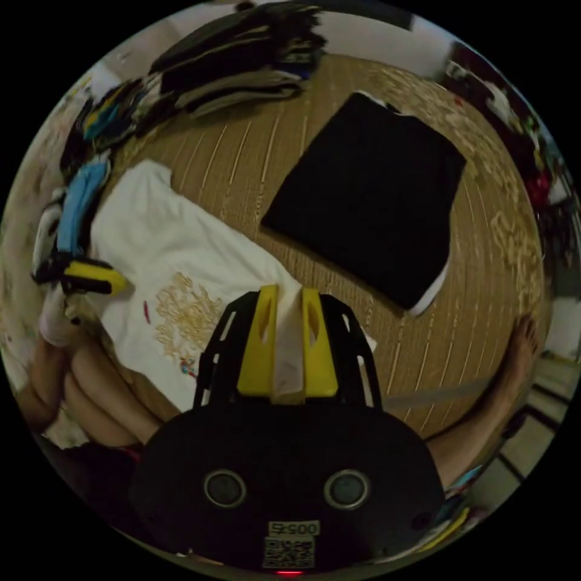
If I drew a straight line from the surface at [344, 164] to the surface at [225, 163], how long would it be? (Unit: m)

0.212 metres

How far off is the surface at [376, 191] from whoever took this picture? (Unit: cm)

20.0 centimetres

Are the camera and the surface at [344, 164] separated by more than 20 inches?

no

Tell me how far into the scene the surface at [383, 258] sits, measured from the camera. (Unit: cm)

20.0 centimetres

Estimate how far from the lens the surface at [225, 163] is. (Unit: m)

0.249 metres

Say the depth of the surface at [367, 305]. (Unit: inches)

8.8 inches

